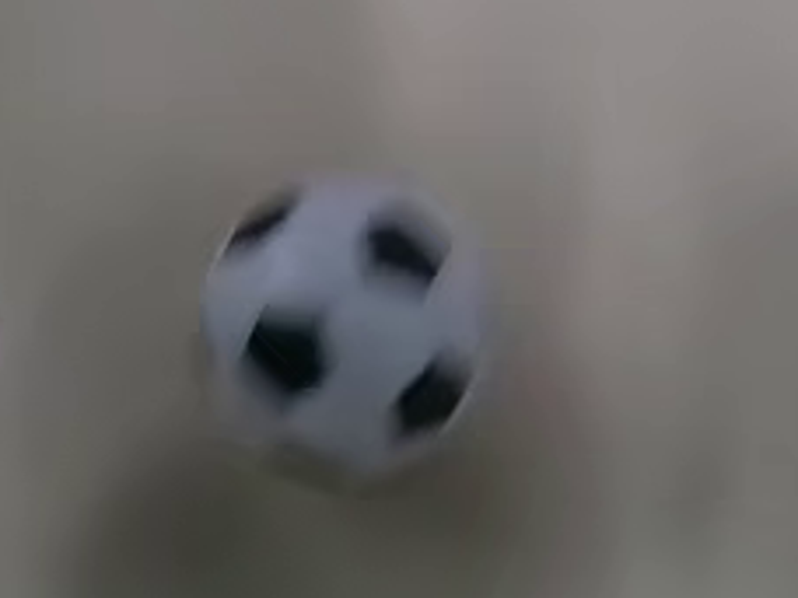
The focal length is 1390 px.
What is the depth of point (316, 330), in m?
0.116
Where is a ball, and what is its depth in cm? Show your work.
Position in the image: (341, 326)
Edges: (343, 180), (343, 470)
Size in the image = 470 − 180 = 290 px
Real size ≈ 2.6 cm
Distance from the camera = focal length × real size ÷ size in the image = 1390 × 2.6 ÷ 290 = 12.5 cm
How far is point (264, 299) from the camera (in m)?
0.117
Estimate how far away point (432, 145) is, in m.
0.131
